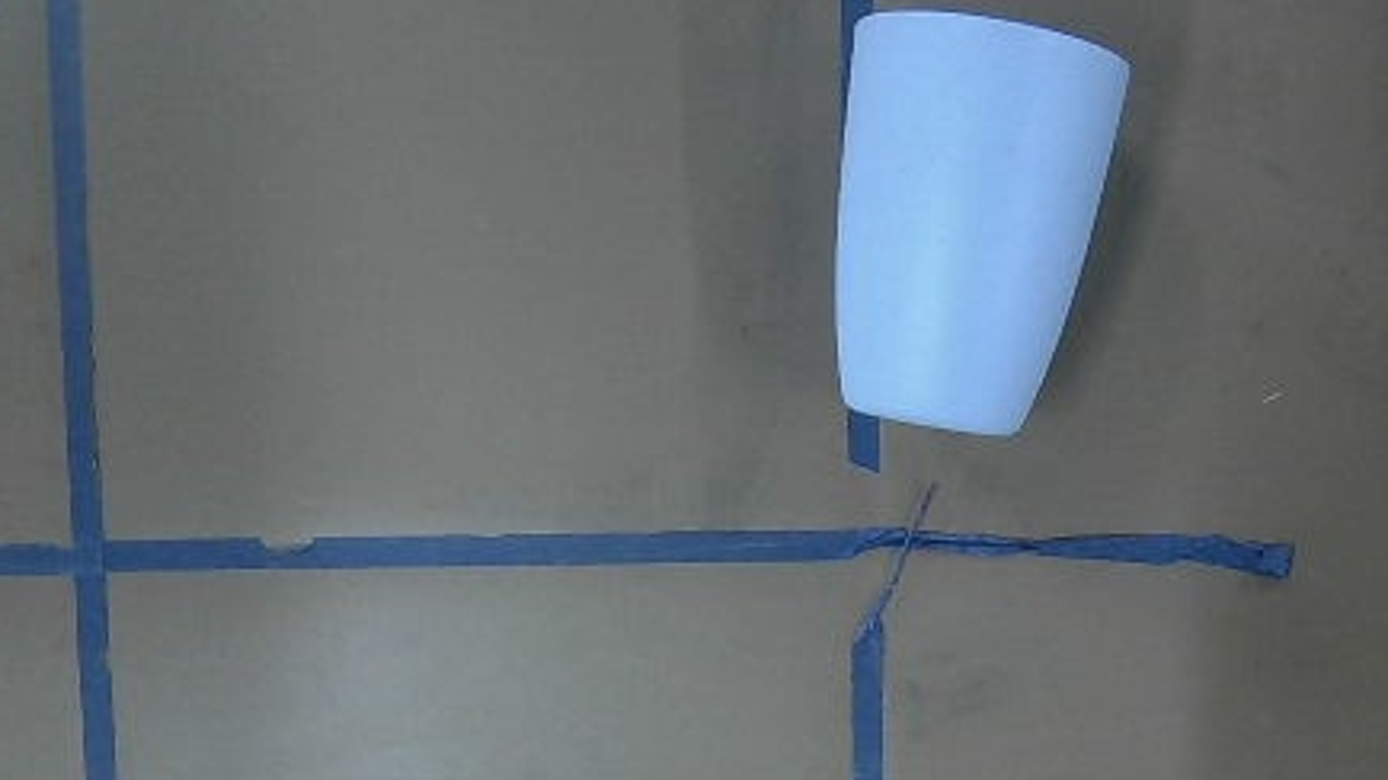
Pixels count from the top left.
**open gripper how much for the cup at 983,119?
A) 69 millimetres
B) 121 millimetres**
A) 69 millimetres

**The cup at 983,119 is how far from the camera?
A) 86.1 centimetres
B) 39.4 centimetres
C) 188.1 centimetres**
B) 39.4 centimetres

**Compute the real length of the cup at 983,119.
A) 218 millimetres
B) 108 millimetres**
B) 108 millimetres

